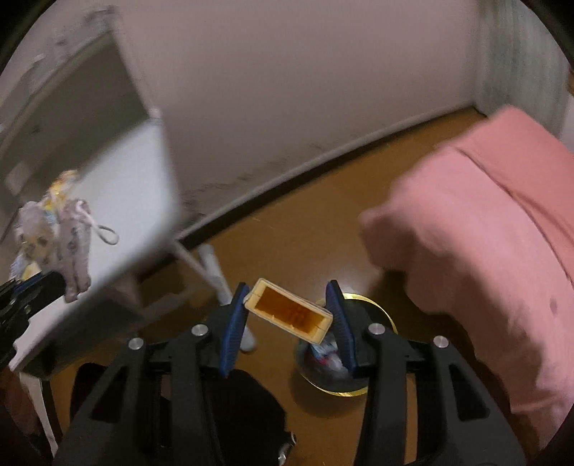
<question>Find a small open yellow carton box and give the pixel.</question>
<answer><289, 314></answer>
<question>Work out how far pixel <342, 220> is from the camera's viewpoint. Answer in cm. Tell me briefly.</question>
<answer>Looks like 92.6 cm.</answer>
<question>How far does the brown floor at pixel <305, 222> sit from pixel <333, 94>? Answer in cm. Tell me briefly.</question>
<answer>About 58.9 cm, straight-line.</answer>
